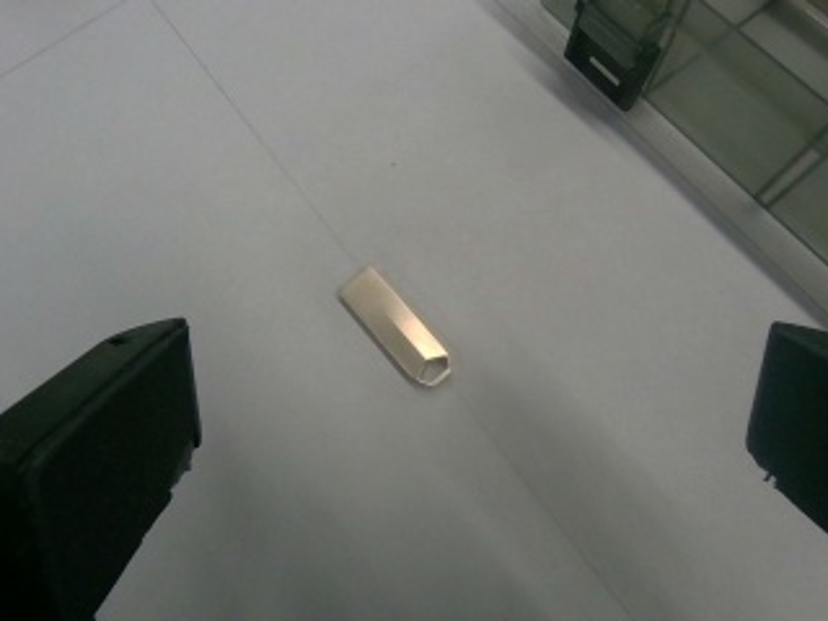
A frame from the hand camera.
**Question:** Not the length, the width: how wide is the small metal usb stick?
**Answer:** 1.4 cm.

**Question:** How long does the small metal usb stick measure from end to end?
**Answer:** 3.9 cm.

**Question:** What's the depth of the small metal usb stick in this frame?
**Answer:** 15.6 cm.

